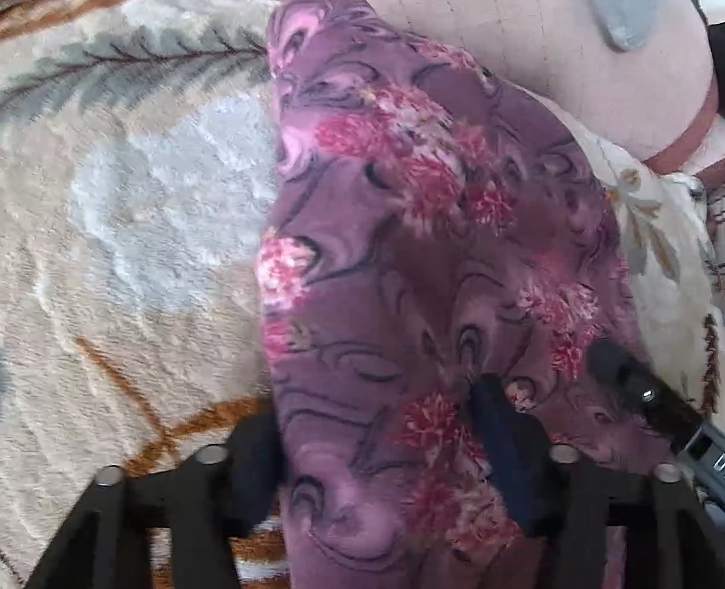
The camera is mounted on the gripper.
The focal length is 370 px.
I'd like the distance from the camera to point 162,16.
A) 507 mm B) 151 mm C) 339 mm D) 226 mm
B
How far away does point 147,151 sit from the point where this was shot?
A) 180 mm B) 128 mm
B
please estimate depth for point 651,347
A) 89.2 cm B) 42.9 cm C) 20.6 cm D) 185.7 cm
C
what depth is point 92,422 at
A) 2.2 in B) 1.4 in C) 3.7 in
C
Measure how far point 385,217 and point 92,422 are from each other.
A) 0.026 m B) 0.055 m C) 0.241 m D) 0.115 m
D
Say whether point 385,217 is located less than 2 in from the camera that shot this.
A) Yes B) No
B
